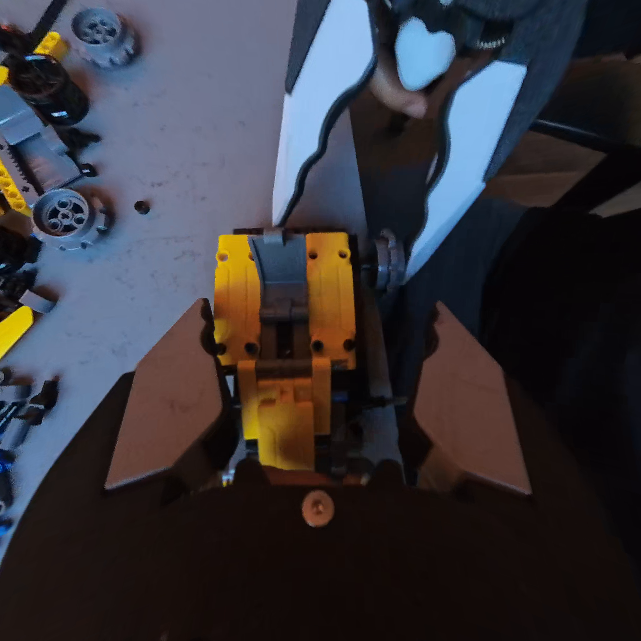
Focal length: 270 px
Which is nearer in depth, the point at (547,110) or the point at (173,250)?
the point at (173,250)
Which is nearer in depth, the point at (22,339) or the point at (111,432)?
the point at (111,432)
Which is nearer in depth, the point at (326,328) or the point at (154,229)?
the point at (326,328)
What distance separates the point at (7,429) from the camera?
roughly 144 mm
Can you estimate how far the point at (7,429) is from the point at (173,250)?
roughly 130 mm
what is distance between the point at (154,229) and the point at (547,110)
roughly 356 mm
